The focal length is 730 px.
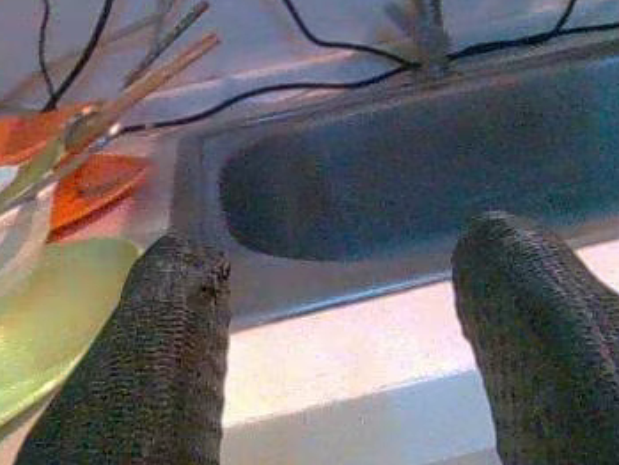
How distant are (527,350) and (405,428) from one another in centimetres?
17.8

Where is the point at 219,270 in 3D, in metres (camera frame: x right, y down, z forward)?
(-0.012, 0.005, 0.095)

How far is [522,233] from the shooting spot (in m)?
0.091

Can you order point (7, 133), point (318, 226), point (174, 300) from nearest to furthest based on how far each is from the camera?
point (174, 300) < point (7, 133) < point (318, 226)

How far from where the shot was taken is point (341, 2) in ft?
2.308

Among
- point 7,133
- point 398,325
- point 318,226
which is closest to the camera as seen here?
point 398,325

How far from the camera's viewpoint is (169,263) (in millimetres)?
90

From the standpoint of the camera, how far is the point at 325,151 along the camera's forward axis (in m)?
0.654

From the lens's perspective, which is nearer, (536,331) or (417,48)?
(536,331)

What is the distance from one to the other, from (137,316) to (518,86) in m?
0.642

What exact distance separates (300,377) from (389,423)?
1.40 inches

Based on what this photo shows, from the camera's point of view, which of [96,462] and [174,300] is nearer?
[96,462]

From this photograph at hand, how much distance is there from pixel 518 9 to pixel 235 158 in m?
0.367

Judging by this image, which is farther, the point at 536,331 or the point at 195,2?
the point at 195,2

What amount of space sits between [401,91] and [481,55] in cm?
11.8

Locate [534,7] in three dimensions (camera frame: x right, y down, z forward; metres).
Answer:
(0.237, -0.237, 0.750)

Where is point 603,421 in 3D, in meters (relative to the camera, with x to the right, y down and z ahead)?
(0.026, 0.017, 0.064)

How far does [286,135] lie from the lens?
2.089 feet

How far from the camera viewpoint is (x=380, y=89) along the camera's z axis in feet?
2.300

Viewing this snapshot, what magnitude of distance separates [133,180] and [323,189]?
0.203 m

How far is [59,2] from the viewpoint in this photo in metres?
0.647

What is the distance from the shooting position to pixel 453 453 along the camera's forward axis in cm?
25.4

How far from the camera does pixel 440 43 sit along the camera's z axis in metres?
0.690
